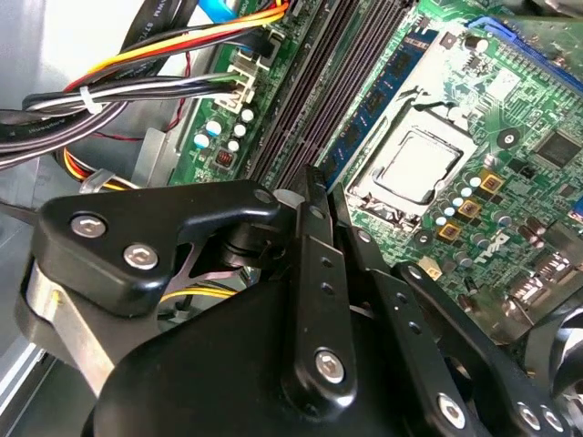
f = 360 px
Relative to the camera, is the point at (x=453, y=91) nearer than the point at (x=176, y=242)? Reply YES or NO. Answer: NO
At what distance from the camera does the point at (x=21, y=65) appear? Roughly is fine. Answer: ~0.19 meters
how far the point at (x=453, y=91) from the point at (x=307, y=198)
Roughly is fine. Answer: ~0.10 meters
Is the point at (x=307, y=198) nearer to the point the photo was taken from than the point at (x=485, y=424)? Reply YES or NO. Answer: NO
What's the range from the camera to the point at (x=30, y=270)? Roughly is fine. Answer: ~0.08 meters
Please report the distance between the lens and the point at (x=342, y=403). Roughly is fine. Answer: ~0.06 meters
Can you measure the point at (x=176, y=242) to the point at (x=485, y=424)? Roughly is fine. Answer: ~0.08 meters
